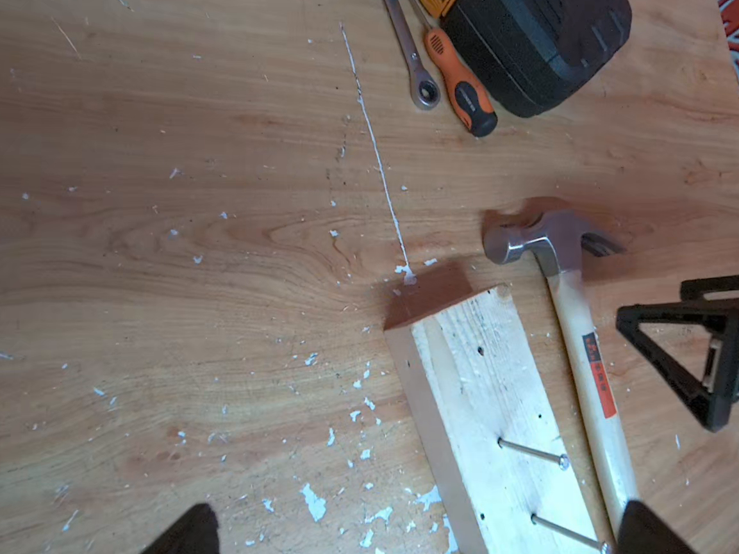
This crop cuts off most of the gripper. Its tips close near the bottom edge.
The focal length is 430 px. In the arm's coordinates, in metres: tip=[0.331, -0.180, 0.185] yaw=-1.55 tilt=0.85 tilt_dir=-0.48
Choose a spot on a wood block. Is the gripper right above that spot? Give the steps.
Wood block: at (463, 358)
Going straight down, the gripper lands at: (272, 449)
Gap right in the image ≈ 0.099 m
Gap up in the image ≈ 0.047 m
Image right, in the arm's axes = (cos(yaw), sin(yaw)) = (cos(-1.55), sin(-1.55)) = (0.021, -1.000)
Image up, in the arm's axes = (-sin(yaw), cos(yaw)) = (1.000, 0.021)
Move = gap right · image right + gap up · image up = 0.099 · (0.021, -1.000) + 0.047 · (1.000, 0.021) = (0.049, -0.098) m
New position = tip + move = (0.331, -0.180) + (0.049, -0.098) = (0.380, -0.278) m
Length of the move = √(0.049² + (-0.098)²) = 0.110 m
Lined up (within 0.02 m)? 0.110 ≥ 0.02, so no
